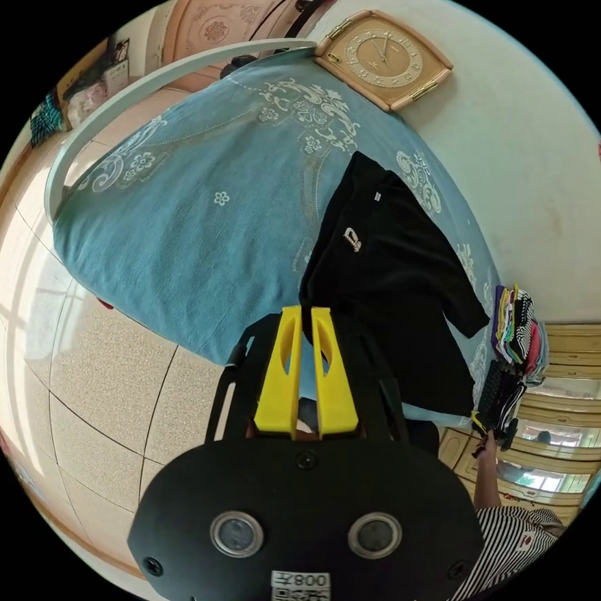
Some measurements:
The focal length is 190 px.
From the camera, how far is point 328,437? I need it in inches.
About 2.3 in.
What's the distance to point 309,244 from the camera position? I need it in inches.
About 10.2 in.
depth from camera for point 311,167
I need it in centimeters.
About 27.3 cm.
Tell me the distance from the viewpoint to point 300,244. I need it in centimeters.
About 25.3 cm.
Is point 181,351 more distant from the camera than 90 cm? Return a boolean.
False
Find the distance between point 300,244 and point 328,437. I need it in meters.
About 0.231 m.
